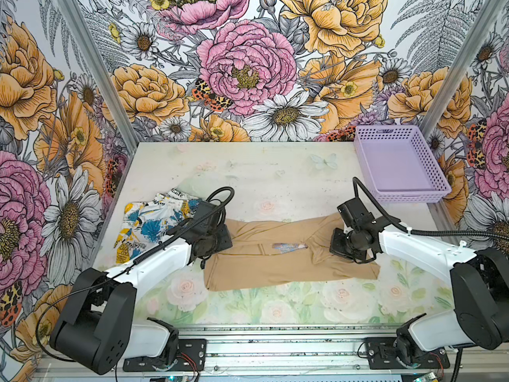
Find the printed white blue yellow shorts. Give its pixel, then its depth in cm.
(145, 226), 96.0 cm
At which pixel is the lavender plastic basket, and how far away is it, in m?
(389, 156), 1.213 m
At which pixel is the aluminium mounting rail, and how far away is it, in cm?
(192, 350), 75.5 cm
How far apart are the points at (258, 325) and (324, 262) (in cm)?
26.2
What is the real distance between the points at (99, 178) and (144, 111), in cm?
30.1
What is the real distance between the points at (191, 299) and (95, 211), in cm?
45.8
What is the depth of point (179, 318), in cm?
81.4
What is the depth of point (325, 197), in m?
1.080
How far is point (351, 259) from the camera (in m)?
0.808
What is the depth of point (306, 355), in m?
0.767
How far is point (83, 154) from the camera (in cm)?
93.4
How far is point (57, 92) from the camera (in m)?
0.817
